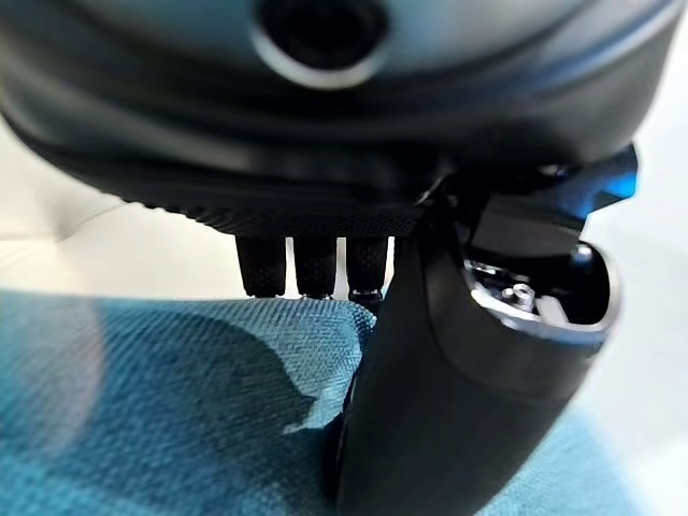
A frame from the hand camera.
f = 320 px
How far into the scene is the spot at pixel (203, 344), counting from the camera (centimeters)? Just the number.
9.3
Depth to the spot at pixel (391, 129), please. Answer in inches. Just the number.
2.1
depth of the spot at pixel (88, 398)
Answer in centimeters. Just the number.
7.4
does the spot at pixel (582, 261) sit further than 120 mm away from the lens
no
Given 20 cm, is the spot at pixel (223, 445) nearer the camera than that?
yes
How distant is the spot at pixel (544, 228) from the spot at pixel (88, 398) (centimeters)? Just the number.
10.5
